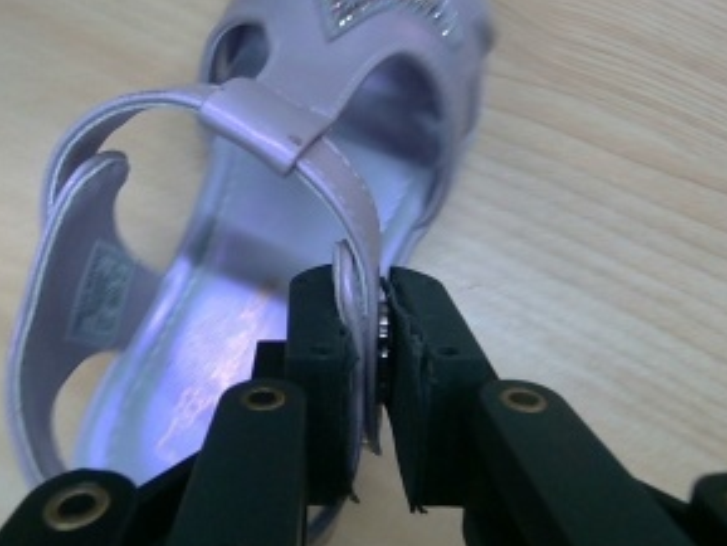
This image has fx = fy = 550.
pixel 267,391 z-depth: 7.2 centimetres
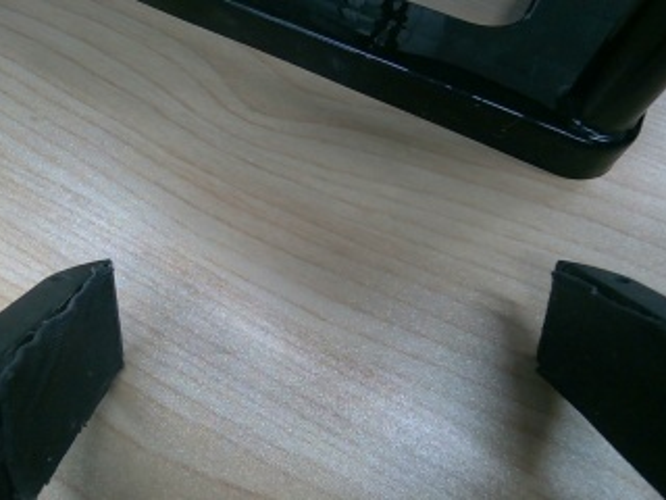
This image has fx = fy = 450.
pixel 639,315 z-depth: 6.9 centimetres
